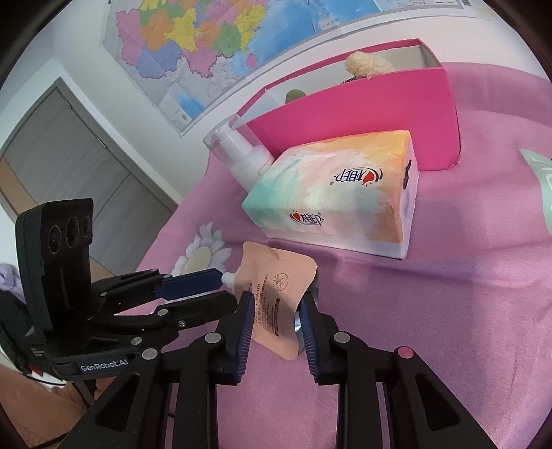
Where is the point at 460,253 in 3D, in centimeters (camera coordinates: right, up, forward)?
(11.4, -0.6, 9.6)

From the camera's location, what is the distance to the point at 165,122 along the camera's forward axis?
66.0 cm

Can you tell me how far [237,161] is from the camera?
19.0 centimetres

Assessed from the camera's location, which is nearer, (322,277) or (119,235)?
(322,277)

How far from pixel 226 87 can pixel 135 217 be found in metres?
1.167

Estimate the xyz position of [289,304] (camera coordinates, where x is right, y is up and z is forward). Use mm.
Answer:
(7, -34, 117)

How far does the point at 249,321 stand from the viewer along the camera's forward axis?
99 millimetres

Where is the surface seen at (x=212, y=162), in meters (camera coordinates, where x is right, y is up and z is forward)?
(-0.194, 0.241, 0.580)

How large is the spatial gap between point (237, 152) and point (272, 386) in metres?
0.197

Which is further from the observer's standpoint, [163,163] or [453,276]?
[163,163]

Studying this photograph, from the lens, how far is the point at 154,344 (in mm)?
92

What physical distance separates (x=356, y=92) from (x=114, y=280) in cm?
25.7

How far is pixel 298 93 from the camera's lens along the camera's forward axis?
0.653 feet

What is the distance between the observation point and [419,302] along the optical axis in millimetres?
102

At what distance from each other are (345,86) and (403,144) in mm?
61

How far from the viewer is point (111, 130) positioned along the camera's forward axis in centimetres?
94.6

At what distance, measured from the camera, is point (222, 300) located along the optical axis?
5.11 inches

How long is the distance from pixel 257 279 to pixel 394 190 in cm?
10.1

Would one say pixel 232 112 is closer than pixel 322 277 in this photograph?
No

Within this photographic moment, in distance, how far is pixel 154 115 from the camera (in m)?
0.646

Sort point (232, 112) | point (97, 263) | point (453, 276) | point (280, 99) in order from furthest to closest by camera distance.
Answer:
point (97, 263) → point (232, 112) → point (280, 99) → point (453, 276)

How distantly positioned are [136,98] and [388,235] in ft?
3.293

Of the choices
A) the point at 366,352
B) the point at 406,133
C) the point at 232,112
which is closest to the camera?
the point at 366,352
